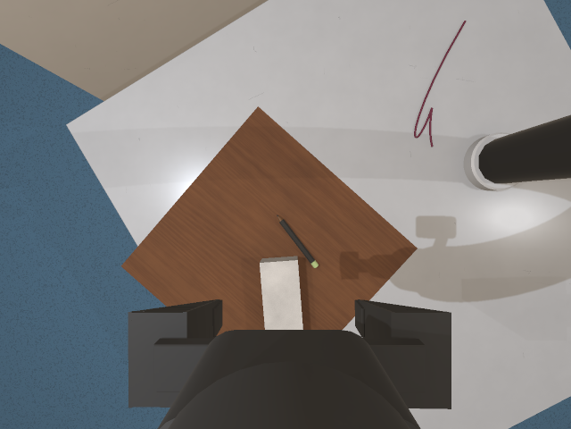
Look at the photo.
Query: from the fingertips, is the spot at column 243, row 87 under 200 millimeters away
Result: no
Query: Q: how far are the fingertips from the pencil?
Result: 269 millimeters
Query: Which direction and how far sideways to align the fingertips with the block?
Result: 11 millimeters to the left
